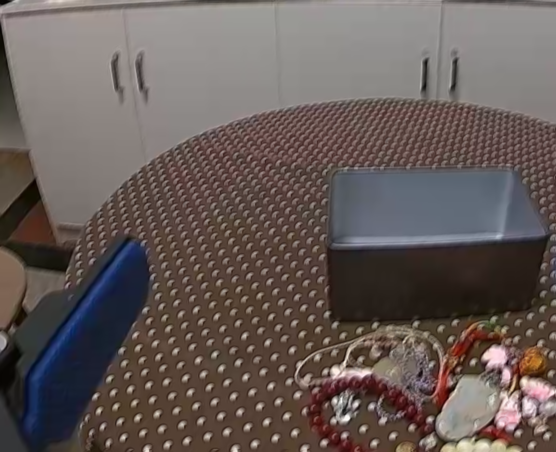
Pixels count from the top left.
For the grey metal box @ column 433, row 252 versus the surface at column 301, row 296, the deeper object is the surface at column 301, row 296.
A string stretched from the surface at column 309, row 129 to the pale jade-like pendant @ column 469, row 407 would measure 15.6 inches.
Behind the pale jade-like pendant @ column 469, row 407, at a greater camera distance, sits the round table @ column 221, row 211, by 7.8 inches.
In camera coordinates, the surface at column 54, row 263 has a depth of 58.2 inches.
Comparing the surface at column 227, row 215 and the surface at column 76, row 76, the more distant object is the surface at column 76, row 76.
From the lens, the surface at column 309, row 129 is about 22.9 inches away.
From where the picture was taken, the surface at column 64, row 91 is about 48.3 inches away.
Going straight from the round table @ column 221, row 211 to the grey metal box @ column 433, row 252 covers 8.6 inches.
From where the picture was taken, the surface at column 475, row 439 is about 9.9 inches away.
